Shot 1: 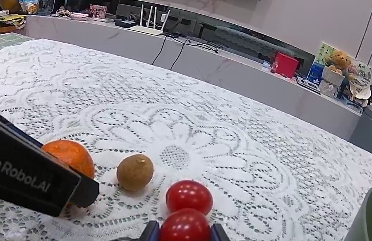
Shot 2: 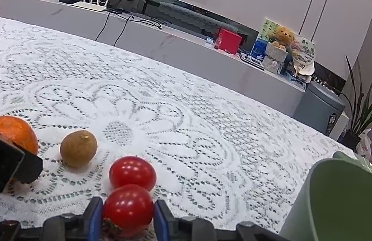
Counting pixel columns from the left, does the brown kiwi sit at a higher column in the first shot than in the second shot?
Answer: Yes.
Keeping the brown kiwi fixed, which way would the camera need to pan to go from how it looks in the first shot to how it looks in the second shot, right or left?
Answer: Right.
